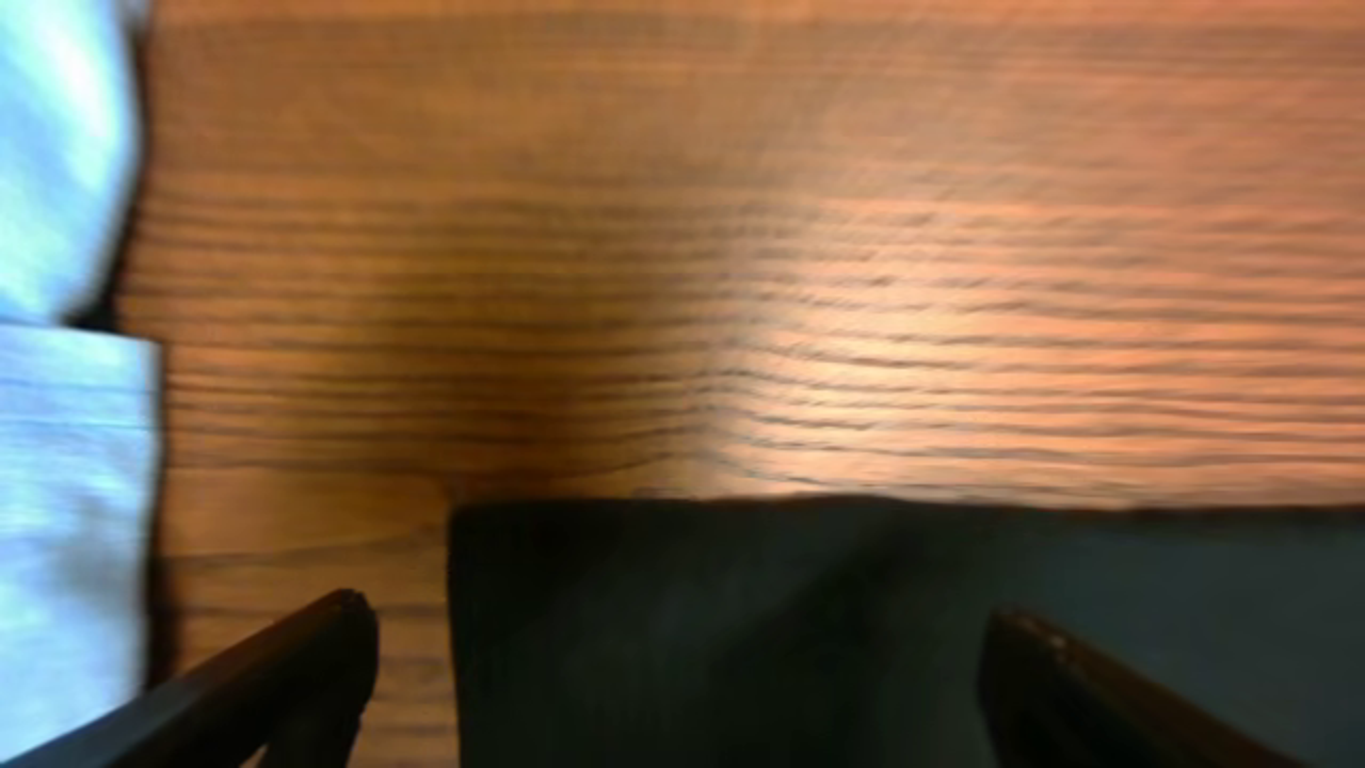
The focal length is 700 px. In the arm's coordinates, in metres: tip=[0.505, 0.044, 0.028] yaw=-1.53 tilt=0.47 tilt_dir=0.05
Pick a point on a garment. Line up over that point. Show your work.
Garment: pixel (77, 374)
Spot straight below the gripper: (681, 564)
Gap right in the image: about -0.104 m
Gap up in the image: about 0.034 m
Image right, in the arm's axes = (cos(yaw), sin(yaw)) = (cos(-1.53), sin(-1.53)) = (0.041, -0.999)
Image up, in the arm's axes = (-sin(yaw), cos(yaw)) = (0.999, 0.041)
Move = gap right * image right + gap up * image up = -0.104 * (0.041, -0.999) + 0.034 * (0.999, 0.041) = (0.030, 0.105) m
Target = tip + move = (0.505, 0.044) + (0.030, 0.105) = (0.535, 0.149) m
Length of the move = sqrt(0.030^2 + 0.105^2) = 0.109 m
Lined up to begin with (within 0.02 m)? 0.109 >= 0.02, so no
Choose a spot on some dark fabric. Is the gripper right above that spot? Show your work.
Dark fabric: pixel (736, 632)
Spot straight below the gripper: (681, 564)
Gap right in the image: about 0.011 m
Gap up in the image: about -0.013 m
Image right, in the arm's axes = (cos(yaw), sin(yaw)) = (cos(-1.53), sin(-1.53)) = (0.041, -0.999)
Image up, in the arm's axes = (-sin(yaw), cos(yaw)) = (0.999, 0.041)
Move = gap right * image right + gap up * image up = 0.011 * (0.041, -0.999) + (-0.013) * (0.999, 0.041) = (-0.013, -0.012) m
Target = tip + move = (0.505, 0.044) + (-0.013, -0.012) = (0.492, 0.032) m
Length of the move = sqrt((-0.013)^2 + (-0.012)^2) = 0.018 m
Lined up (within 0.02 m)? 0.018 < 0.02, so yes
